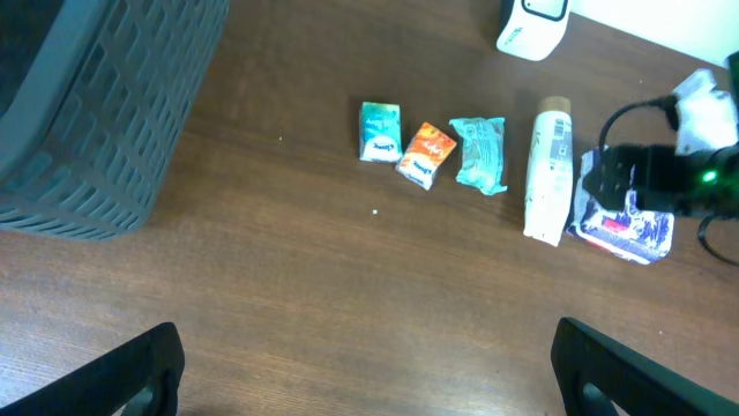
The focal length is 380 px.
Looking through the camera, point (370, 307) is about 17.6 inches away.
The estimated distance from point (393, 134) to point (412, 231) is 5.0 inches.
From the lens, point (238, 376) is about 15.7 inches away.
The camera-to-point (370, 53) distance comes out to 21.3 inches.
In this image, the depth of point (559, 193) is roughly 19.9 inches.
